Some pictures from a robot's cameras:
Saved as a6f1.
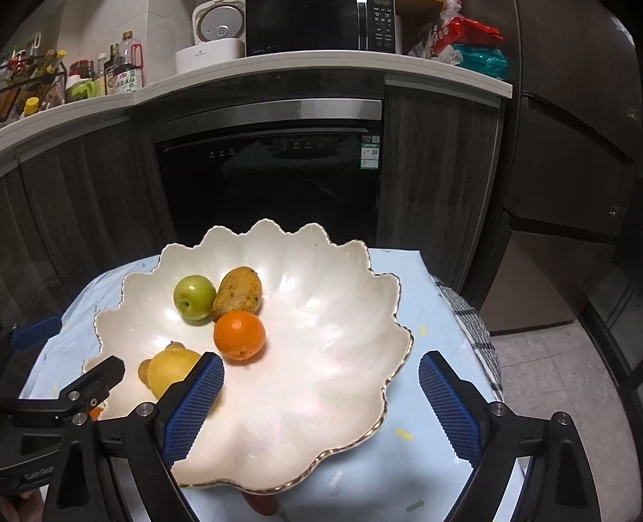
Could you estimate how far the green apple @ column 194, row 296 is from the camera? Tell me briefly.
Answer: 9.7 in from the camera.
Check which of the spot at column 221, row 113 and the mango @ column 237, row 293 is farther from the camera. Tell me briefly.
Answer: It's the spot at column 221, row 113.
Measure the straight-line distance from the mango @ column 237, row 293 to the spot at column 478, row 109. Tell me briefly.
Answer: Best guess: 27.1 in.
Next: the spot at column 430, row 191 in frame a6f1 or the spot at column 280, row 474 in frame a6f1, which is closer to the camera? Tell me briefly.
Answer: The spot at column 280, row 474 in frame a6f1, it seems.
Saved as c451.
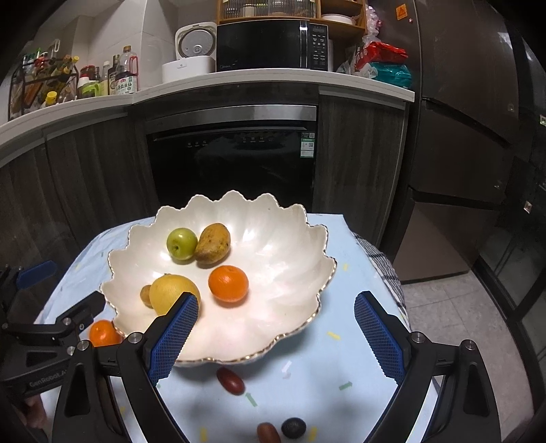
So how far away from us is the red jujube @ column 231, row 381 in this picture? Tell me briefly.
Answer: 6.1 in.
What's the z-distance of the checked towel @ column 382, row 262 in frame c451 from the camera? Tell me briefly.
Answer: Estimated at 12.1 in.
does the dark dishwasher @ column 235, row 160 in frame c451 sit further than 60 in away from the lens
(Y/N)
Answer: N
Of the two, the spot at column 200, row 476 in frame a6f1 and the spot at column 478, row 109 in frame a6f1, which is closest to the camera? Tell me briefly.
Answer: The spot at column 200, row 476 in frame a6f1 is closer to the camera.
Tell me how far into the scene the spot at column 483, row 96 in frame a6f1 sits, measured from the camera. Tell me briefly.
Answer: Depth: 18.7 in.
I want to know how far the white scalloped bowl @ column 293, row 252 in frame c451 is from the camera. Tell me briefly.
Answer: It's roughly 11.5 in from the lens.
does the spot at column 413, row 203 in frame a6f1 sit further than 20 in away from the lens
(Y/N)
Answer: Y
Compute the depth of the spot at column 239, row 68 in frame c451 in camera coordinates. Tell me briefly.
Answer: It's 24.2 in away.
